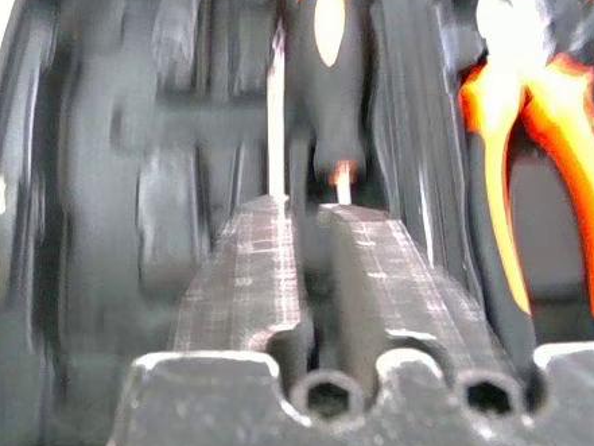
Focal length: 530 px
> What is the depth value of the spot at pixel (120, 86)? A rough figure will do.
Maybe 18 cm.
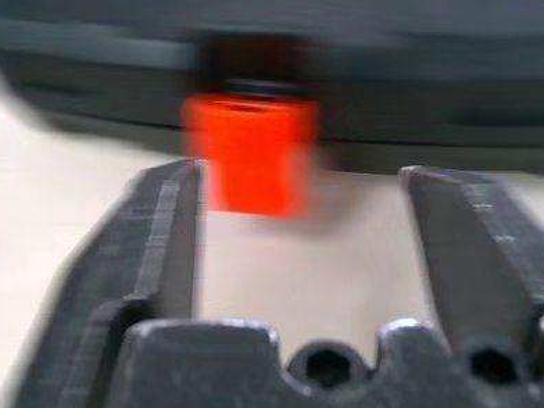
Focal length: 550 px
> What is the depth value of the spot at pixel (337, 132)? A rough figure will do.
Maybe 15 cm.
